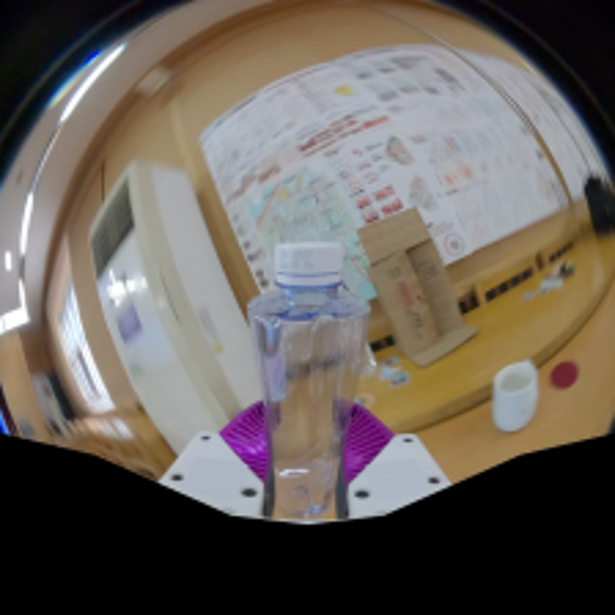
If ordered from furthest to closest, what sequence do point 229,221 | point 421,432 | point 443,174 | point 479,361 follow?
point 229,221 → point 443,174 → point 479,361 → point 421,432

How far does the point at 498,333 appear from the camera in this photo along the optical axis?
48.7 centimetres

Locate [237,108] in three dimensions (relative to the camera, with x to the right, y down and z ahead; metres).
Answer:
(-0.363, -1.021, 0.865)

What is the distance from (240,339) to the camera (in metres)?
0.89

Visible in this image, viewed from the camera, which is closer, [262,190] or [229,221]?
[262,190]

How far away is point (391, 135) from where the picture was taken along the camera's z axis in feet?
2.41

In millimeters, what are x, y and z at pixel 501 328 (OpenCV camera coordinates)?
(538, 60, 502)

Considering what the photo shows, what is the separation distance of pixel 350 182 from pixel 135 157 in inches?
64.47

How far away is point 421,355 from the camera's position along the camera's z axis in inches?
24.58

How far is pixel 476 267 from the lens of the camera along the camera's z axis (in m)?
0.74

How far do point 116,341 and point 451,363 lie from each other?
4.095ft

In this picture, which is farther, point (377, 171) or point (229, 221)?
point (229, 221)

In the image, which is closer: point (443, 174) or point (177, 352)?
point (177, 352)

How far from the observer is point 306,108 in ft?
2.61

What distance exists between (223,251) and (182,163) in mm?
640

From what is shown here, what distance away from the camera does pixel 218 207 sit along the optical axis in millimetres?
990

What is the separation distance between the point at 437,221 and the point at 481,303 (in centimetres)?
35.0

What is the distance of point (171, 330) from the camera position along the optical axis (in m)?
0.65

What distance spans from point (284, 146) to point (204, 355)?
34.73 inches

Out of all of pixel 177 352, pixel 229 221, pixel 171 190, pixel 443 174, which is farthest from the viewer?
pixel 229 221

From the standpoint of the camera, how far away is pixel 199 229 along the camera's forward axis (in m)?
0.90

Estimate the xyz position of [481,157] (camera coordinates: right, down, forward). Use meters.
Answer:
(0.720, -0.616, 0.629)

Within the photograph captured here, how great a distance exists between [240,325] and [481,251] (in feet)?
3.27
